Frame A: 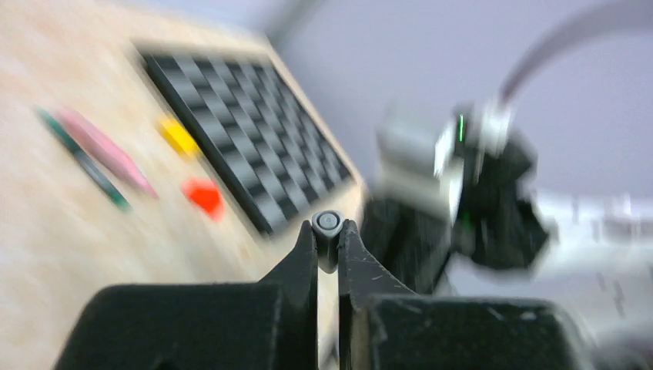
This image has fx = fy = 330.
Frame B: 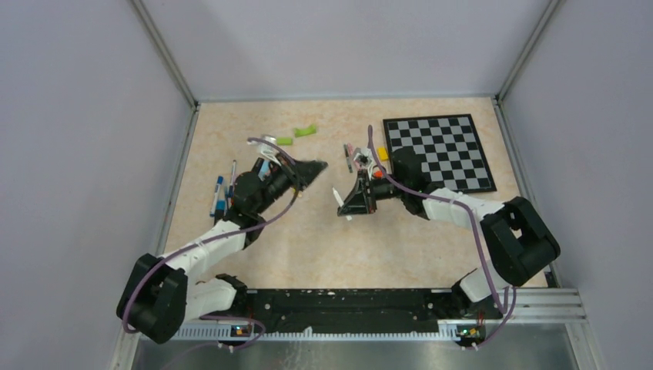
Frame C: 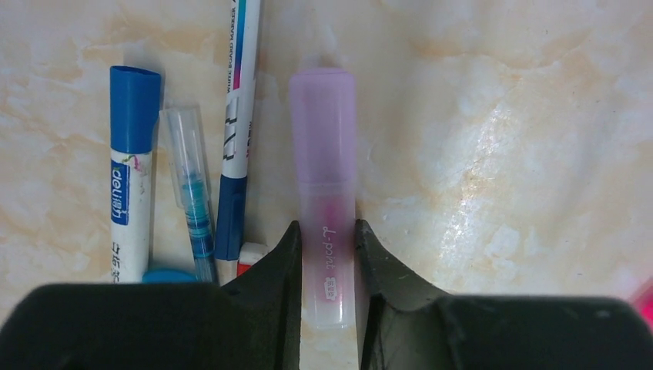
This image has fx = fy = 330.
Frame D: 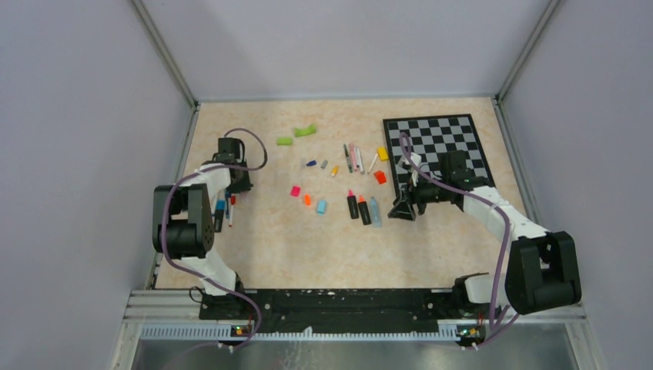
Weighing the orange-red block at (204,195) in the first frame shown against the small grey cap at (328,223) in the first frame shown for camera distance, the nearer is the small grey cap.
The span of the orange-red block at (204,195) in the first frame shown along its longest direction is 6 cm.
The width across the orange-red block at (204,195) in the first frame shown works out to 3 cm.
